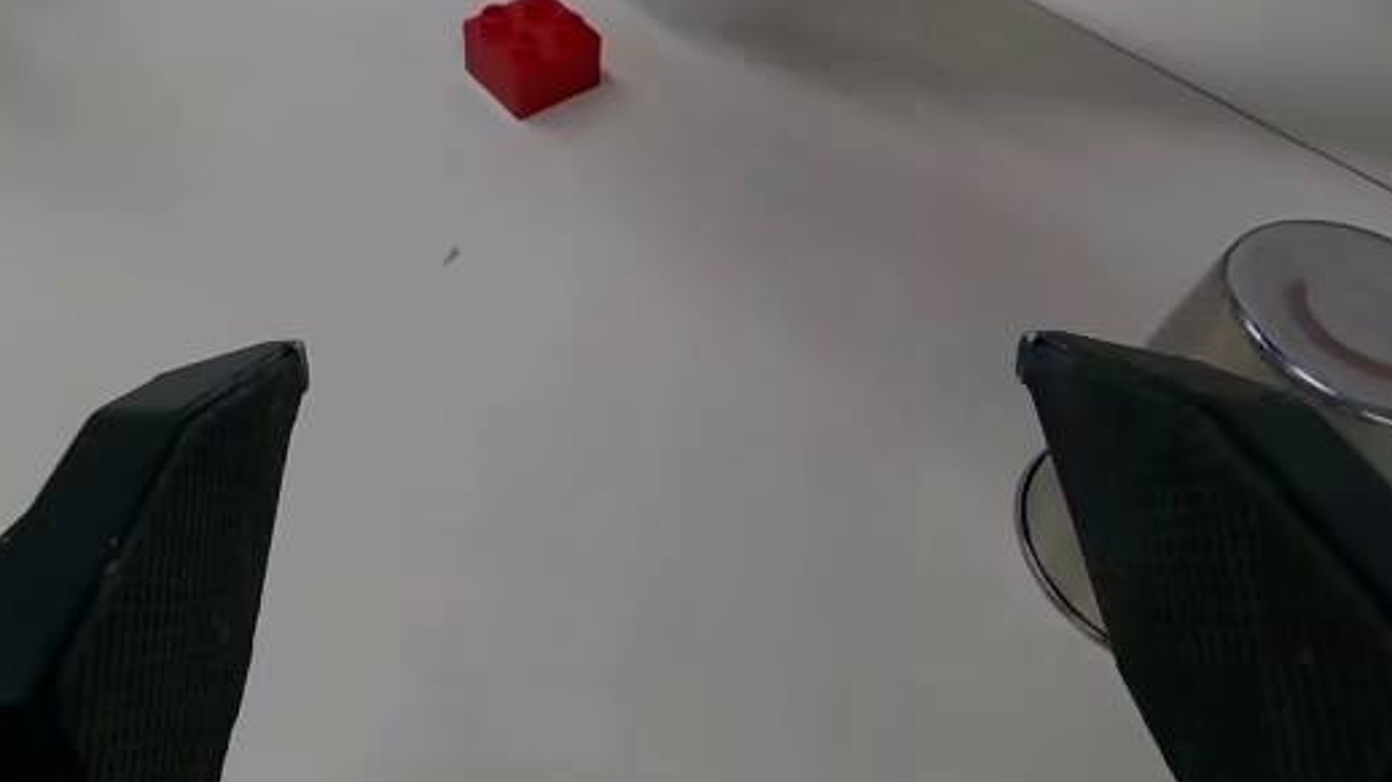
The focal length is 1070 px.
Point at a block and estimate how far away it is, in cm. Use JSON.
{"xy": [533, 49], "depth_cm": 30.5}
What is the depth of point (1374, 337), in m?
0.177
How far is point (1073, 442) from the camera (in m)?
0.095
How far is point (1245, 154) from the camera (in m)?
0.319
